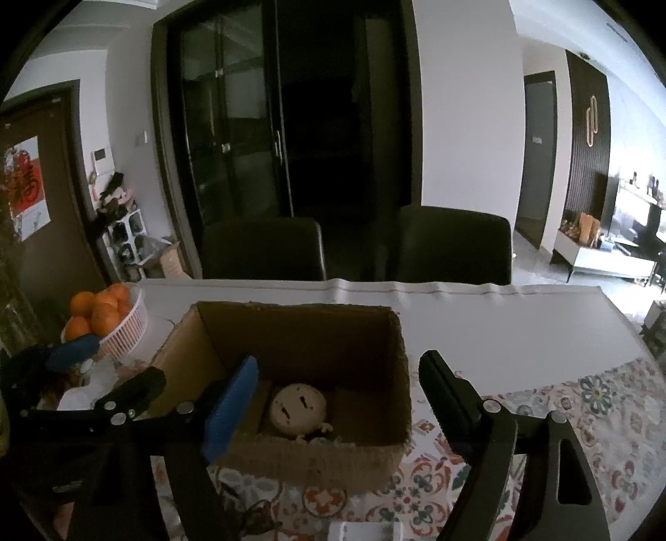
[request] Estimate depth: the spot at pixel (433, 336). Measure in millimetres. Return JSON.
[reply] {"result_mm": 412}
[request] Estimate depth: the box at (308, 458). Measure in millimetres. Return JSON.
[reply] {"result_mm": 149}
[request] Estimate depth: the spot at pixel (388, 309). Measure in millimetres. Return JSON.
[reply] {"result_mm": 251}
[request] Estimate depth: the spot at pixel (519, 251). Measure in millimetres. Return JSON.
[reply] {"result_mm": 2251}
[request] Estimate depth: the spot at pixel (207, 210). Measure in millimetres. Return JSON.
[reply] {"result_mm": 1513}
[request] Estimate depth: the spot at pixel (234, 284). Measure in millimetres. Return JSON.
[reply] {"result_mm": 596}
